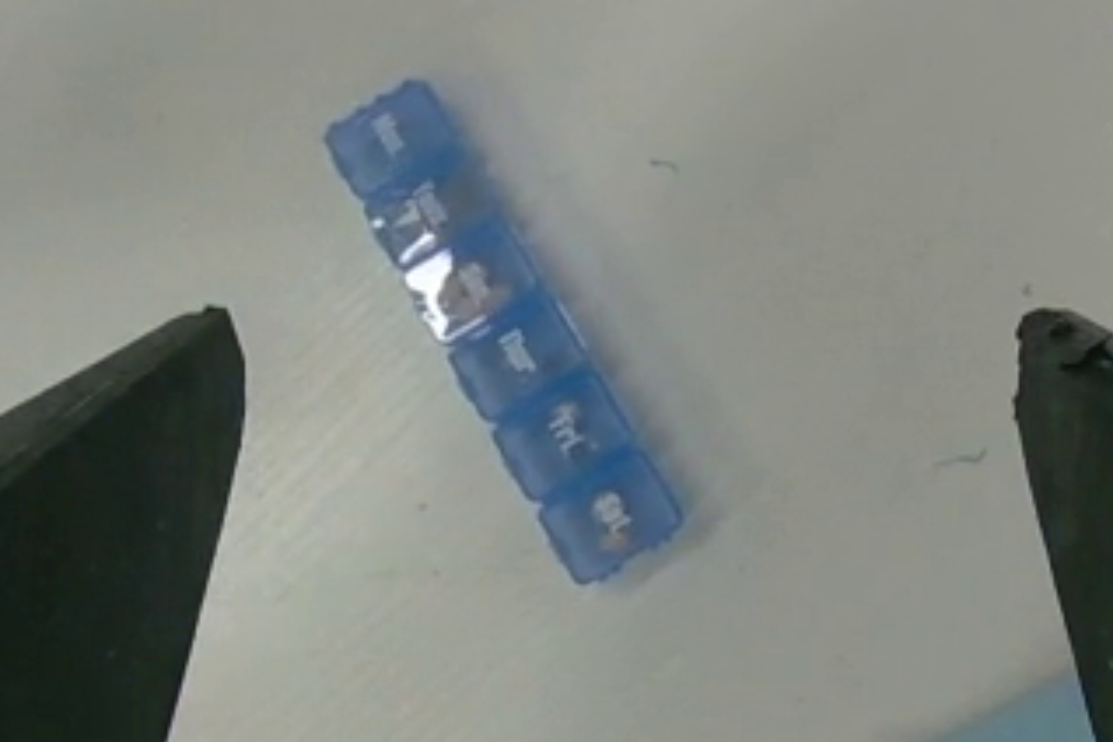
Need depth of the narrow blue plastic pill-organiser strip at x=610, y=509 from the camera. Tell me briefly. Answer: 41.0 cm from the camera.
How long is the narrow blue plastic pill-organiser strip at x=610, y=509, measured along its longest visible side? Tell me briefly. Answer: About 16.7 cm.
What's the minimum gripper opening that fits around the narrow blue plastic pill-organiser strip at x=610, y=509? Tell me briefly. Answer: Roughly 3.8 cm.
